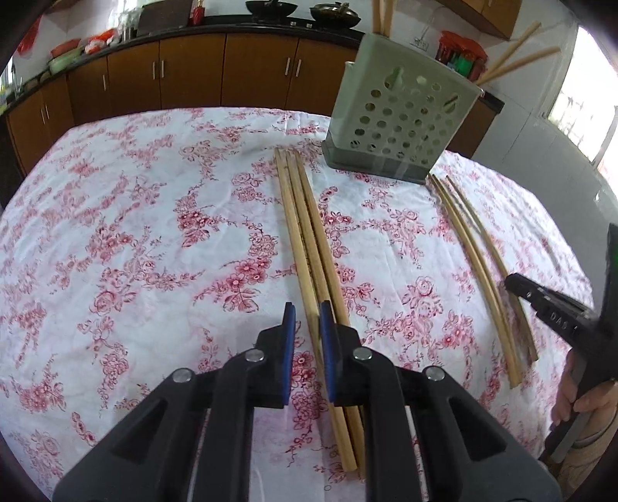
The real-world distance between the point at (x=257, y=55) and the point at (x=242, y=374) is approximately 133.6 cm.
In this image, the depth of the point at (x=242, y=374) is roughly 6.7 cm.
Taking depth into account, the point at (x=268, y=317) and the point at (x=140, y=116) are 34.1 cm apart.
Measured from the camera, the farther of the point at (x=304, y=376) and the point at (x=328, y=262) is the point at (x=328, y=262).
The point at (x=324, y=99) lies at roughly 114.1 cm from the camera.
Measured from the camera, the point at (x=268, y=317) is 12.6 cm away.
